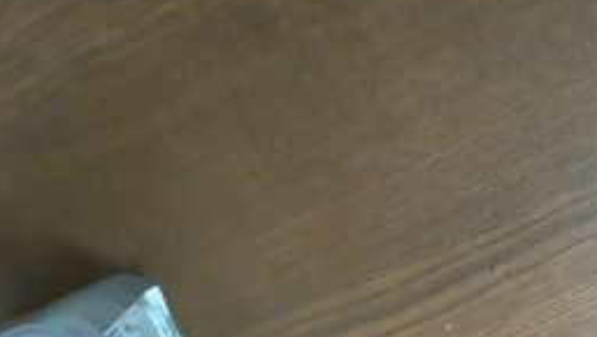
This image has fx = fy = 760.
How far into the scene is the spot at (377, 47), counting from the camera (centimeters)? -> 32.9
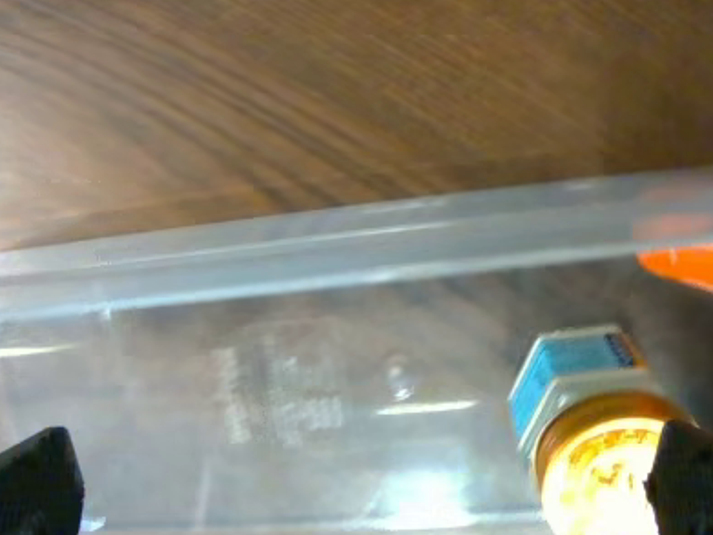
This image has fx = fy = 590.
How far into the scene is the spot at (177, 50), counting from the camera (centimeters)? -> 18.0
